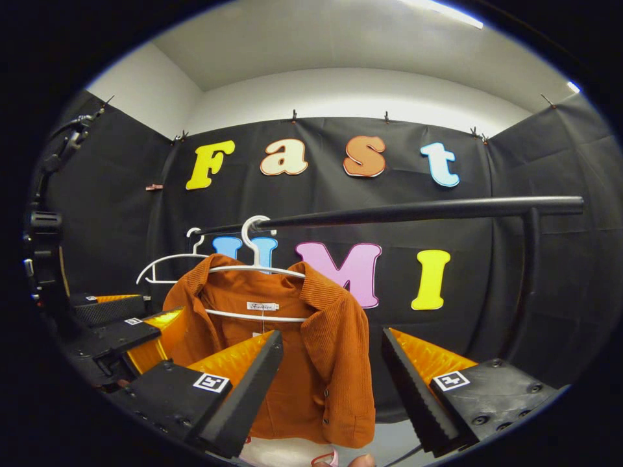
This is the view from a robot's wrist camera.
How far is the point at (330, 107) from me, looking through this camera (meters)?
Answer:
1.182 meters
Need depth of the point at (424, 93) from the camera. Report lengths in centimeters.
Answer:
117.1 centimeters
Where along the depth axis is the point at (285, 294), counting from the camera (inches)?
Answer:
14.8 inches
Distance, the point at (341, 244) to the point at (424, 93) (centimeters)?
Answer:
167.0 centimeters
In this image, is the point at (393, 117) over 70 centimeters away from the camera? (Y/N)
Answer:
Y
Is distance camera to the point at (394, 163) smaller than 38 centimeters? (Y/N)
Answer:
N
